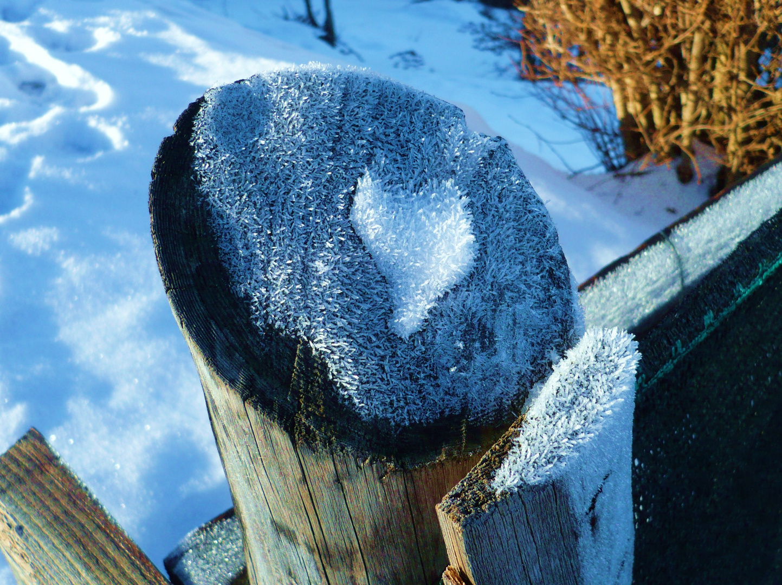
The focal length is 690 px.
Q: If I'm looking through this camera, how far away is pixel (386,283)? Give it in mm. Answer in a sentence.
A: Pixel (386,283) sits 208 mm from the camera.
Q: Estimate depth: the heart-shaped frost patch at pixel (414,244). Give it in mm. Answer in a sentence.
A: The distance from the camera to the heart-shaped frost patch at pixel (414,244) comes out to 212 mm.
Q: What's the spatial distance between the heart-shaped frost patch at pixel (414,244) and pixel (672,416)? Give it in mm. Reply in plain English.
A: Straight-line distance, the heart-shaped frost patch at pixel (414,244) to pixel (672,416): 121 mm.
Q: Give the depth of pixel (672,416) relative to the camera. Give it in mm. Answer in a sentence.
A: The distance from the camera to pixel (672,416) is 254 mm.
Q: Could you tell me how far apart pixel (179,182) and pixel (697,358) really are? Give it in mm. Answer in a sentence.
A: A straight line from pixel (179,182) to pixel (697,358) would be 195 mm long.
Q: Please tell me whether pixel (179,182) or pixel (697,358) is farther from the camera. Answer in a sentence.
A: Checking pixel (179,182) against pixel (697,358), the farther from the camera turns out to be pixel (697,358).
